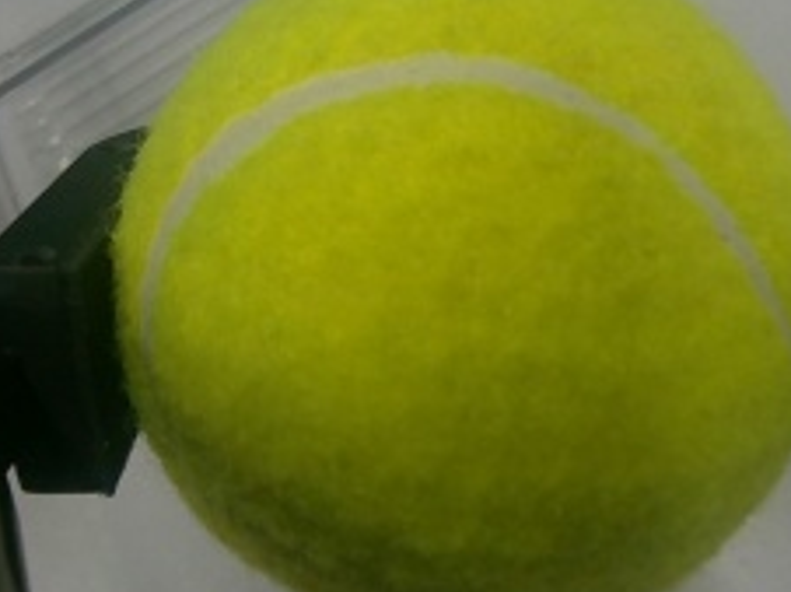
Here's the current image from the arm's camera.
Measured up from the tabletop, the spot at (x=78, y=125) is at 0 cm.
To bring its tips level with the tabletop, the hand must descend 9 cm.
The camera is 19 cm above the tabletop.
